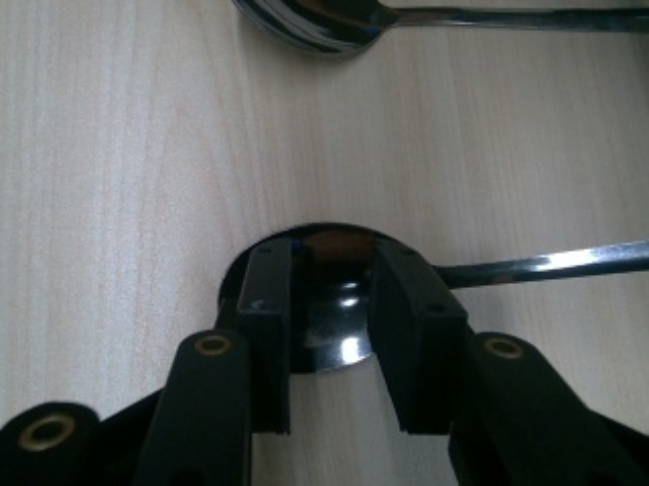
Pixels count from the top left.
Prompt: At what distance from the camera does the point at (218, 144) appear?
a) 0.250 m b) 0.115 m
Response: b

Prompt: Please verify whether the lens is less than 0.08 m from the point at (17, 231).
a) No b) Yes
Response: a

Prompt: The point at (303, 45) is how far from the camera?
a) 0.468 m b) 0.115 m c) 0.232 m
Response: b

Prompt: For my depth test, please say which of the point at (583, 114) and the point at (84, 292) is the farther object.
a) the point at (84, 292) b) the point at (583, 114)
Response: b

